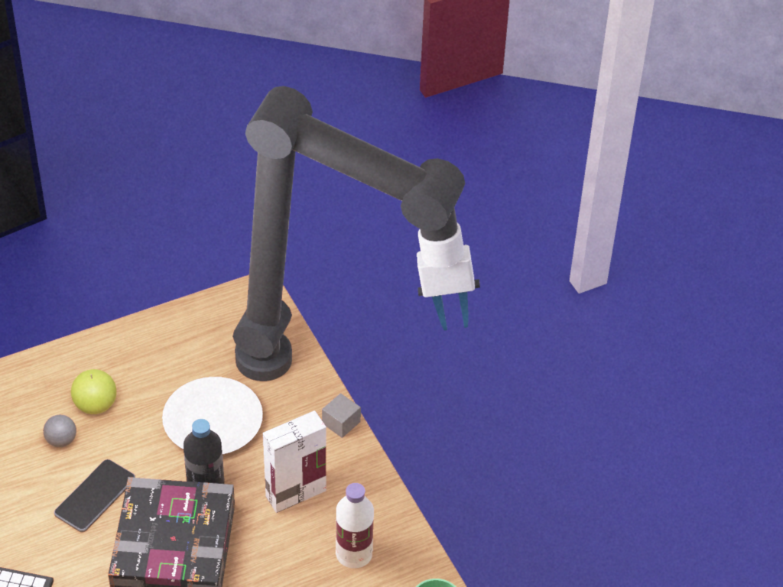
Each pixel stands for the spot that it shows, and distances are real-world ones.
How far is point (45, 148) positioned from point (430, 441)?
1.374 meters

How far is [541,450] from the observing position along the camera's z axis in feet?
13.678

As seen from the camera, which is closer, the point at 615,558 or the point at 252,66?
the point at 615,558

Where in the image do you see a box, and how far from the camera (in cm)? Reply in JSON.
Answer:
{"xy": [172, 534], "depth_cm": 295.9}

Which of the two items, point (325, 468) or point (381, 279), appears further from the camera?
point (381, 279)

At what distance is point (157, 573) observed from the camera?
9.541 ft

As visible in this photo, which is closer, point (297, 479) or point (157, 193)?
point (297, 479)

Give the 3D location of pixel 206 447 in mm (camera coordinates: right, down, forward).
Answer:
(-303, 253, 2994)

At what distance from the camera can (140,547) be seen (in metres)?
2.940

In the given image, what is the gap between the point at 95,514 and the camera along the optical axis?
9.994 ft

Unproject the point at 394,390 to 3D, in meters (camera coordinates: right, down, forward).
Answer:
(0.008, 0.226, 4.277)

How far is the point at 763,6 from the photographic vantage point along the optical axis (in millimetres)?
4688

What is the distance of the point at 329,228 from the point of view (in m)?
4.626

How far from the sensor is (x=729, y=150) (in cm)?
485.6

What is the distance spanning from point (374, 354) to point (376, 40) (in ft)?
3.586

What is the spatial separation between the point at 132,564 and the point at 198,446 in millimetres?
219

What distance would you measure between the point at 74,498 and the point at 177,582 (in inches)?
10.80

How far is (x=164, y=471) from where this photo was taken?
3.119 meters
